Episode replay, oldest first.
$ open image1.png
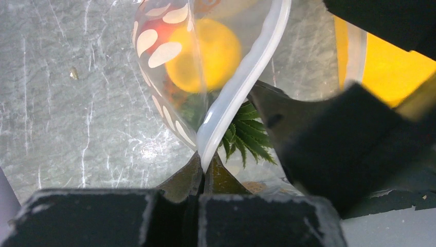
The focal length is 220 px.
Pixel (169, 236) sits 0.047 metres from the camera.
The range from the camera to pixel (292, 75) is 0.362 metres.
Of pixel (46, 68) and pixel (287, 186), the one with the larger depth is pixel (287, 186).
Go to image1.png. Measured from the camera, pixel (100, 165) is 0.400 metres away.
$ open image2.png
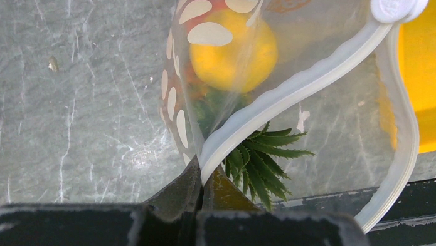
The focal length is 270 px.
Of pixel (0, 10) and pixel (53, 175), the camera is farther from pixel (53, 175).
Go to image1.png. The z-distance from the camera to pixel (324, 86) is 0.369 metres.
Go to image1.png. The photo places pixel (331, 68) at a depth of 0.361 metres.
